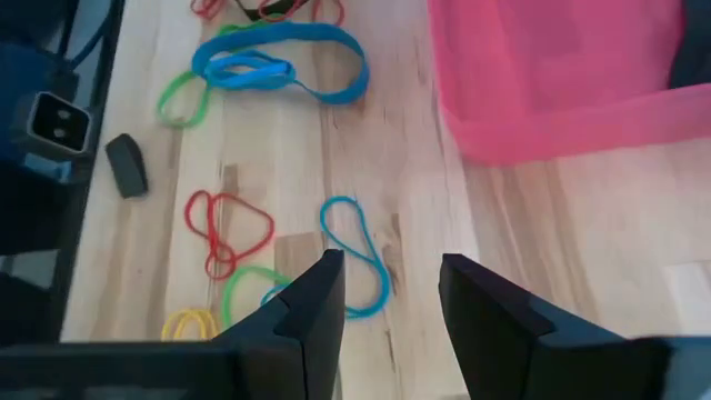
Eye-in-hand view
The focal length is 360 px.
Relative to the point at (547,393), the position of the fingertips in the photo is higher.
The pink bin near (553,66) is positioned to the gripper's right.
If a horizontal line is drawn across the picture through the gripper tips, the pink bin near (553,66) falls above it.
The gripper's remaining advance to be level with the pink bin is 0.150 meters.
